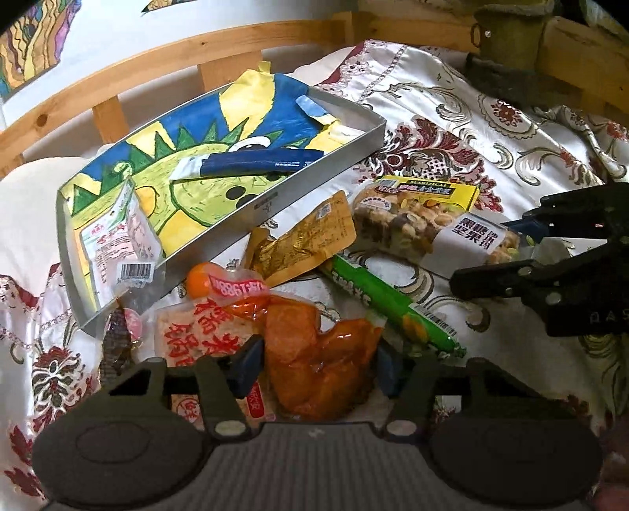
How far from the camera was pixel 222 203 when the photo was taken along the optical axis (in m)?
0.264

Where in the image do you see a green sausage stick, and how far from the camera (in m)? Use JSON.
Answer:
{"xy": [393, 303], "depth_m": 0.155}

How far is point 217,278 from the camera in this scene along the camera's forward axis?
0.192m

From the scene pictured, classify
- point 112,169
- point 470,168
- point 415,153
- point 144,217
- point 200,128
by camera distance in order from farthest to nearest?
point 200,128
point 112,169
point 415,153
point 470,168
point 144,217

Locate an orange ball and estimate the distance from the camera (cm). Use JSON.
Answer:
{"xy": [200, 278], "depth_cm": 19.6}

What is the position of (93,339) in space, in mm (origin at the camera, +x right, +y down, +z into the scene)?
(-184, 54, 184)

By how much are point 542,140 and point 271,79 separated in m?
0.375

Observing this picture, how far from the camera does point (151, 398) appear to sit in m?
0.065

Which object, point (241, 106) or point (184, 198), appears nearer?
point (184, 198)

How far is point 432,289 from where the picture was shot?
16.2 cm

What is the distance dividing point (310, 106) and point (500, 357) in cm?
34.6

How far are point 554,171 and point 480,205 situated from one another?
15.6 centimetres

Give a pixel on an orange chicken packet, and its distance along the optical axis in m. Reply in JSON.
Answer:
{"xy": [314, 353], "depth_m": 0.131}

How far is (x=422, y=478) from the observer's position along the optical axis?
0.043 m

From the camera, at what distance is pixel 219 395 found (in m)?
0.074

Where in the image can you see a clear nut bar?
[424, 224]

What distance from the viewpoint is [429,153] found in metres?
0.263

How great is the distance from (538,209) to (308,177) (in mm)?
193

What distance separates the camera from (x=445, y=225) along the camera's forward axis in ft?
0.535

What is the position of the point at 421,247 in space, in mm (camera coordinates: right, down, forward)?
(63, -16, 167)

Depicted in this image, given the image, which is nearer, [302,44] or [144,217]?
[144,217]

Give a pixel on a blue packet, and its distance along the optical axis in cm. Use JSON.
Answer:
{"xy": [251, 163], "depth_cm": 27.7}

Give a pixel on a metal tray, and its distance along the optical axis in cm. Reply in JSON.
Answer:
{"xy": [219, 236], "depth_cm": 21.8}
